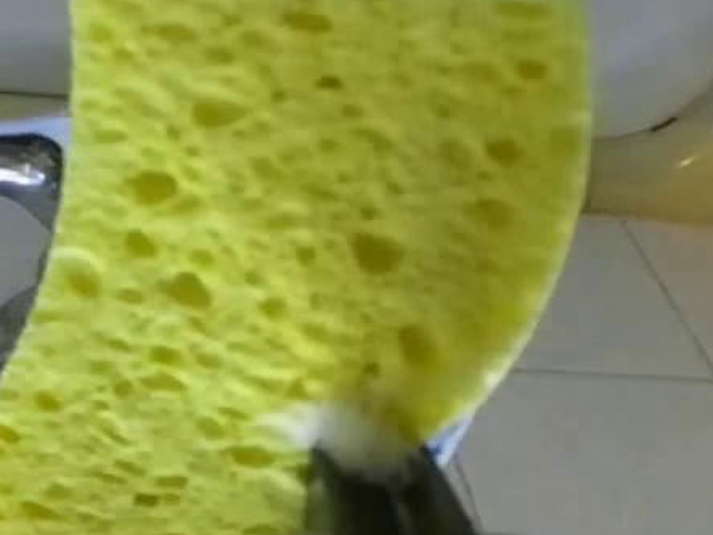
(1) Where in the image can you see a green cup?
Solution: No green cup in view, so I can't say.
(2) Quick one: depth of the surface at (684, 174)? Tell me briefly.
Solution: 19.6in from the camera.
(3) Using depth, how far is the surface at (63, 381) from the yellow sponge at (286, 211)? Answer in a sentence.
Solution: I'd say 1.4in.
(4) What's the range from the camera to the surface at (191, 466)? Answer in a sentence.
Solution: The depth is 5.9in.
